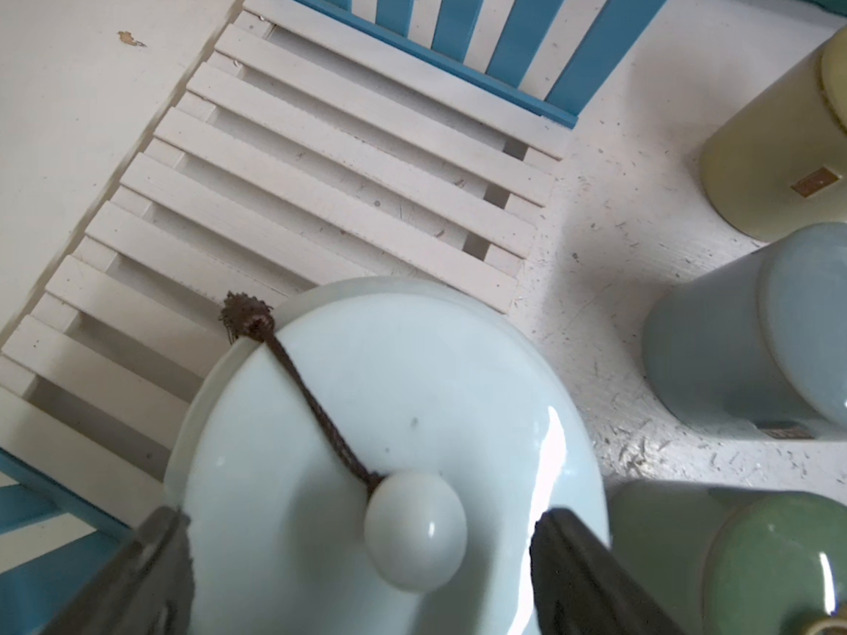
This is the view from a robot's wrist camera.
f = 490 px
In a straight line, how far is the pale blue tea canister near (386, 412) from the fingertips? No need to be exact. roughly 24 millimeters
